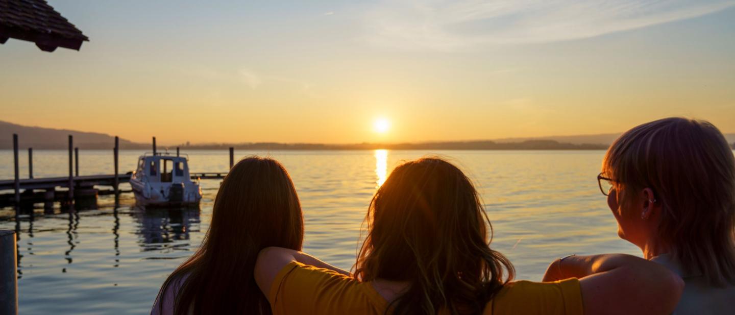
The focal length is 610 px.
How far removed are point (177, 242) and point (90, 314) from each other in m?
9.82

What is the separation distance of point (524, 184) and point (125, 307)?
43.9 metres

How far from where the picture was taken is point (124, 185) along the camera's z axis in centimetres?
5212

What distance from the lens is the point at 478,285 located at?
1.63 metres

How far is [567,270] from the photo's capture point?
68.6 inches

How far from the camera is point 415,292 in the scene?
1629 mm

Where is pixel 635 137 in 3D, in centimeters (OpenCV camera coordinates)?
(81, -6, 185)

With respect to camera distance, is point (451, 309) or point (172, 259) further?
point (172, 259)

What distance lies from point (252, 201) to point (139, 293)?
11.8 meters

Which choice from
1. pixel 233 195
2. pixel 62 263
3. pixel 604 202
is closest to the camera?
pixel 233 195

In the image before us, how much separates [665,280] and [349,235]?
20.9m

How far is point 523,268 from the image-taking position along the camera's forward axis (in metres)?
16.0

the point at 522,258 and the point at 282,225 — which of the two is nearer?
the point at 282,225

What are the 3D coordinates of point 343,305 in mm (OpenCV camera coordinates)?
(-63, 386, 1598)

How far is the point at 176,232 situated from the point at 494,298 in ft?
76.5

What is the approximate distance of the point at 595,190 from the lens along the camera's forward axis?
149ft

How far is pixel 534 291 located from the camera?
1.51 meters

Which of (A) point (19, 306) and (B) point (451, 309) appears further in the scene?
(A) point (19, 306)

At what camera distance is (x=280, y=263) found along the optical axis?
71.3 inches

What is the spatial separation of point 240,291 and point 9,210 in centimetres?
3286

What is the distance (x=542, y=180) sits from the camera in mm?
58312

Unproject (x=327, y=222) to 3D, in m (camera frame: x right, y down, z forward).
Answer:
(-1.69, 2.79, 26.06)

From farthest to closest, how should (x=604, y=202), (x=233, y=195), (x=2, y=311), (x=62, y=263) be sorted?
(x=604, y=202) > (x=62, y=263) > (x=2, y=311) > (x=233, y=195)
